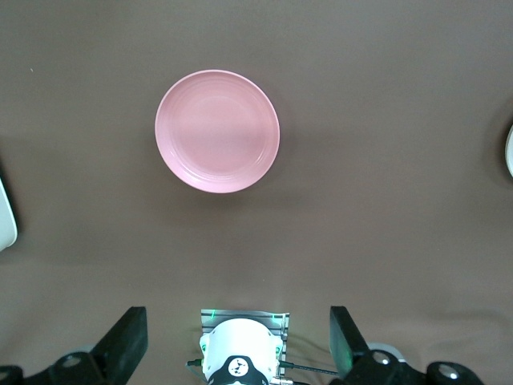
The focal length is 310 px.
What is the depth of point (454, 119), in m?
0.507
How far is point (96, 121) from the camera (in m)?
0.510
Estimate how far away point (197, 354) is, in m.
0.734
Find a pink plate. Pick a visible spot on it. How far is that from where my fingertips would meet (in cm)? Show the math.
Where the fingertips would meet: pixel (239, 313), depth ≈ 16.4 cm
Pink plate: pixel (218, 126), depth ≈ 51.2 cm
Ahead = object depth − fingertip depth = 51.2 − 16.4 = 34.8 cm
Right of the fingertips ≈ -5.7 cm
Down from the fingertips ≈ -17.7 cm
Total distance = √(ahead² + right² + down²) = √(34.8² + (-5.7)² + (-17.7)²) = 39.5 cm
